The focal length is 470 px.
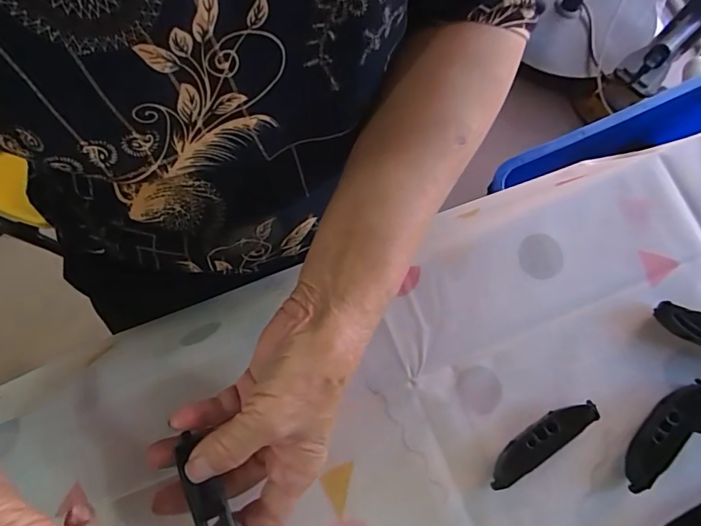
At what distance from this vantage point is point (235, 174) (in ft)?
0.976

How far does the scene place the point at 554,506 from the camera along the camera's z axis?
0.962 feet

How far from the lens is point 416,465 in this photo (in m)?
0.299

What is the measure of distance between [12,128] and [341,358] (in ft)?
0.673

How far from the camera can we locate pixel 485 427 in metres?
0.306

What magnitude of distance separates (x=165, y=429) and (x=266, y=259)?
160 millimetres

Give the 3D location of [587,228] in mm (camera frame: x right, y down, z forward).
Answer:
(169, -24, 343)

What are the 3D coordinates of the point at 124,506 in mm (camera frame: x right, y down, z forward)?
(-145, 156, 286)

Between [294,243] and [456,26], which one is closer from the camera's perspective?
[456,26]

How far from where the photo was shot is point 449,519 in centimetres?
29.1

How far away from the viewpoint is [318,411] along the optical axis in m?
0.234

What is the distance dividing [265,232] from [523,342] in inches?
8.09

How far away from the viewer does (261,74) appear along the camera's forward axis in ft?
0.813

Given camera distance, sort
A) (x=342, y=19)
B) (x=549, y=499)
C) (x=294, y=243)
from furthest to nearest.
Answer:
(x=294, y=243)
(x=549, y=499)
(x=342, y=19)

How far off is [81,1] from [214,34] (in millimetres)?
54

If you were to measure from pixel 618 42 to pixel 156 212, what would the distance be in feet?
3.528

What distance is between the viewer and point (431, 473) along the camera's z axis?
0.298 m

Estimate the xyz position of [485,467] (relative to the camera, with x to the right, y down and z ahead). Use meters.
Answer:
(0.087, 0.133, 0.299)

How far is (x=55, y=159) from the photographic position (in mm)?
252

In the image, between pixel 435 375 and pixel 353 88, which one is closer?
pixel 353 88

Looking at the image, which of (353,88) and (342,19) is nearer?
(342,19)

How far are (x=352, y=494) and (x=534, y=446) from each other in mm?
119

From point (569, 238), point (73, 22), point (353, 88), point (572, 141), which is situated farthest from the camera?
point (572, 141)
